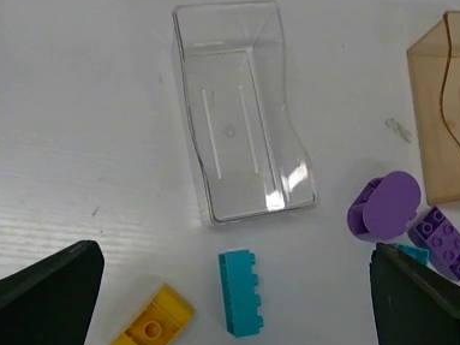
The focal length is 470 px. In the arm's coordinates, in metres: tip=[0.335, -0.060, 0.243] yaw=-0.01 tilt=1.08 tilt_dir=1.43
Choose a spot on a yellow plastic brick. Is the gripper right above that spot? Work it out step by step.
Yellow plastic brick: at (153, 329)
Spot straight below the gripper: (166, 274)
Error right in the image ≈ -0.010 m
Error up in the image ≈ -0.041 m
Image right, in the arm's axes = (cos(yaw), sin(yaw)) = (cos(-0.01), sin(-0.01)) = (1.000, -0.010)
Image up, in the arm's axes = (-sin(yaw), cos(yaw)) = (0.010, 1.000)
Move = error right * image right + error up * image up = -0.010 * (1.000, -0.010) + (-0.041) * (0.010, 1.000) = (-0.010, -0.041) m
New position = tip + move = (0.335, -0.060) + (-0.010, -0.041) = (0.325, -0.101) m
Distance to move = sqrt((-0.010)^2 + (-0.041)^2) = 0.042 m
Lined up (within 0.02 m)? 0.042 >= 0.02, so no
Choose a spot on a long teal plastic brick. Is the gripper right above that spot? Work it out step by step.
Long teal plastic brick: at (236, 263)
Spot straight below the gripper: (166, 274)
Error right in the image ≈ 0.048 m
Error up in the image ≈ 0.007 m
Image right, in the arm's axes = (cos(yaw), sin(yaw)) = (cos(-0.01), sin(-0.01)) = (1.000, -0.010)
Image up, in the arm's axes = (-sin(yaw), cos(yaw)) = (0.010, 1.000)
Move = error right * image right + error up * image up = 0.048 * (1.000, -0.010) + 0.007 * (0.010, 1.000) = (0.048, 0.007) m
New position = tip + move = (0.335, -0.060) + (0.048, 0.007) = (0.383, -0.053) m
Distance to move = sqrt(0.048^2 + 0.007^2) = 0.049 m
Lined up (within 0.02 m)? 0.049 >= 0.02, so no
